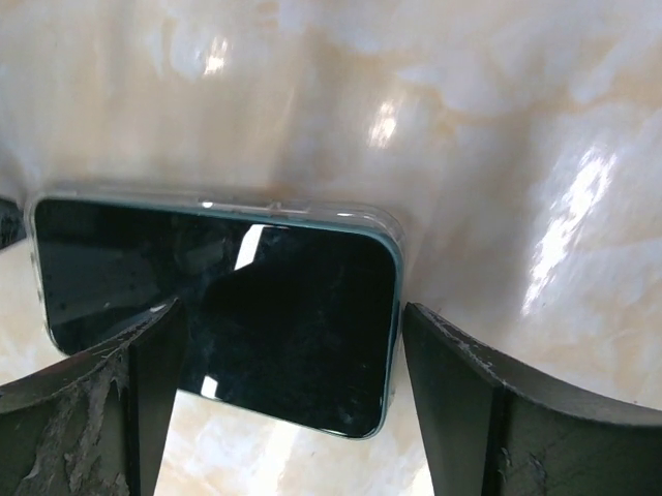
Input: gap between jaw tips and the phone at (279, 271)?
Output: Around 0.015 metres
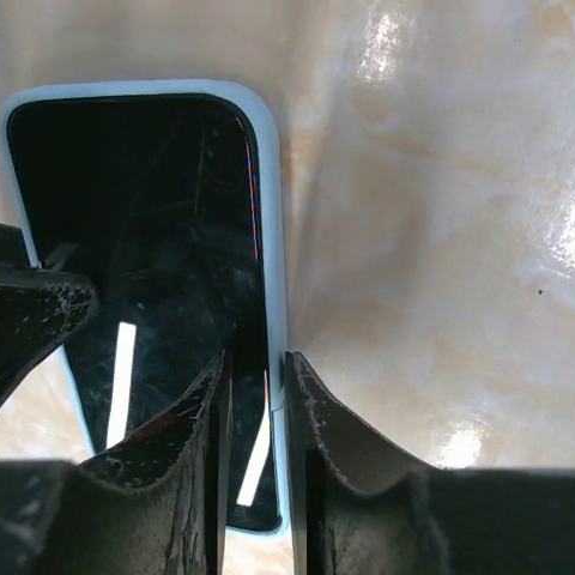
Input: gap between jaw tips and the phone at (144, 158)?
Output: Around 0.064 metres
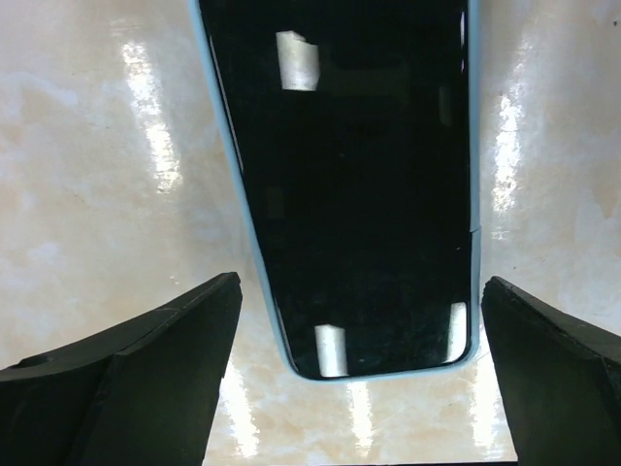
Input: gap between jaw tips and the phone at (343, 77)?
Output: Around 0.071 metres
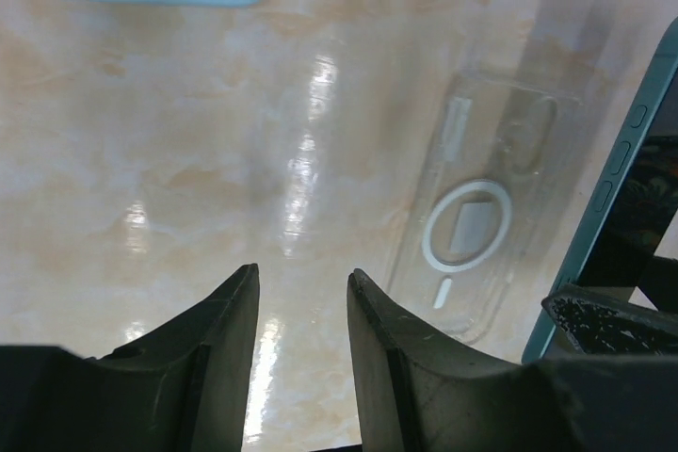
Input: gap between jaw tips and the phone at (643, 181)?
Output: Around 0.135 metres
